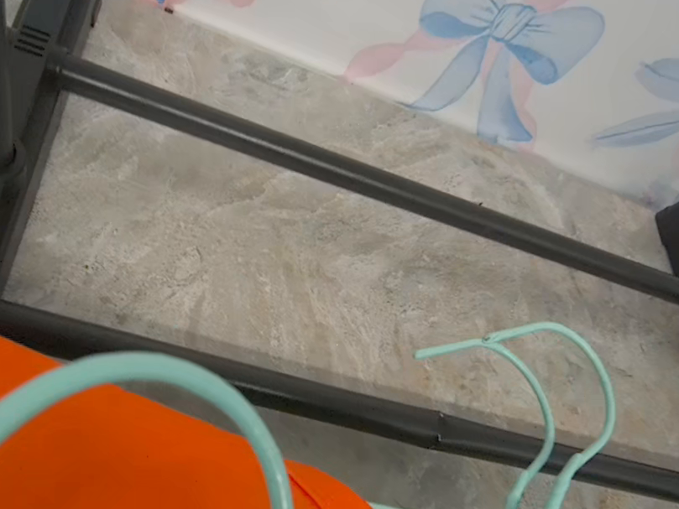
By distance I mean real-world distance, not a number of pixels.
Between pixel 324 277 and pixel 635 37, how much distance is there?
0.322 m

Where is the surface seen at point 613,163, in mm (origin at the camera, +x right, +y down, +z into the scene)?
(254, -75, 595)

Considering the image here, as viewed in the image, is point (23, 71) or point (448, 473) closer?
point (23, 71)

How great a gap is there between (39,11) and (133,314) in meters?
0.172

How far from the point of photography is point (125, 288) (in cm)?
30.0

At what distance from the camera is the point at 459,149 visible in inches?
19.92

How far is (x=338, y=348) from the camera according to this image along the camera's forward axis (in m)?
0.347

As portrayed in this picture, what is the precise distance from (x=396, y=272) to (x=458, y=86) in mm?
202

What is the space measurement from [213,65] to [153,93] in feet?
0.315

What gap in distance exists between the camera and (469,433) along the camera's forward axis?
0.326 m

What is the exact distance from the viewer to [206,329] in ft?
1.019

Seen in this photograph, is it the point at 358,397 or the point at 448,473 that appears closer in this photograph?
the point at 358,397

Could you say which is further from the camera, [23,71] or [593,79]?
[593,79]

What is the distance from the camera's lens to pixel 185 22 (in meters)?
0.430

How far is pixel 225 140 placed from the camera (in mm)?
356

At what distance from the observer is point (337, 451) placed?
0.310 meters

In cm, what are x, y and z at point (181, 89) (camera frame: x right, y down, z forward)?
(-11.2, -10.6, 39.6)
